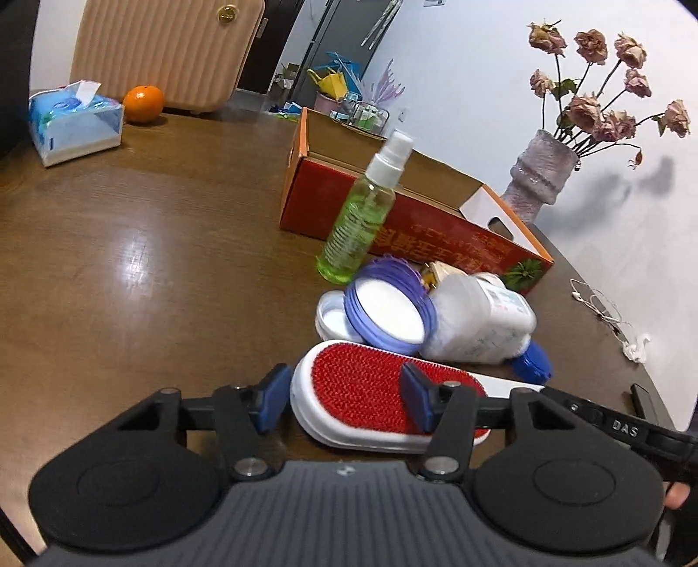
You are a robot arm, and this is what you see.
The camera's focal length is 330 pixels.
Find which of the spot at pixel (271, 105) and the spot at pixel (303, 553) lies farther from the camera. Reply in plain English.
The spot at pixel (271, 105) lies farther out.

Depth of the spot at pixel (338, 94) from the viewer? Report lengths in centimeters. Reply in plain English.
Roughly 221.1 centimeters from the viewpoint.

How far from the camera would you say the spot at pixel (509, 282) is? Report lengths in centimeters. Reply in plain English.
I'd say 35.6 centimeters.

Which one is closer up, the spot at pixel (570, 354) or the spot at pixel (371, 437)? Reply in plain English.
The spot at pixel (371, 437) sits closer.

